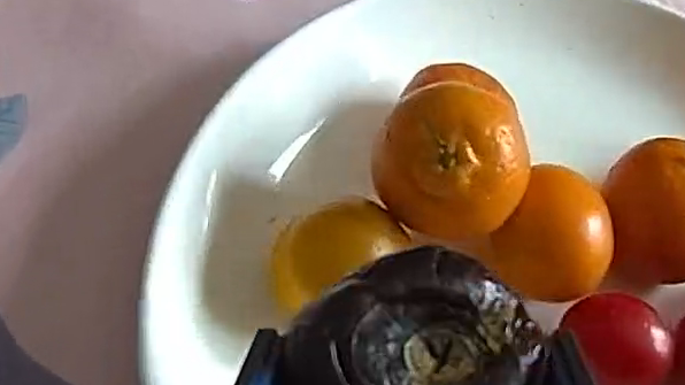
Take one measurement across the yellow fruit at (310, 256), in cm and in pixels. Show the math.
Actual span ≈ 3.4 cm
Edge pixels: (270, 281), (385, 212)
Apparent span = √((385 - 270)² + (281 - 212)²) = 134 px
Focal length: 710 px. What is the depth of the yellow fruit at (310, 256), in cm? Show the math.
Depth = focal length · actual span / apparent span = 710 · 3.4 / 134 = 18.0 cm
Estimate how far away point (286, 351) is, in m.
0.111
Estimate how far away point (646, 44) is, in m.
0.256
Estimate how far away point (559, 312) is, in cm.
20.4
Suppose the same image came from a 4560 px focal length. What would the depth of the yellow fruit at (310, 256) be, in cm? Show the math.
Depth = focal length · actual span / apparent span = 4560 · 3.4 / 134 = 115.7 cm
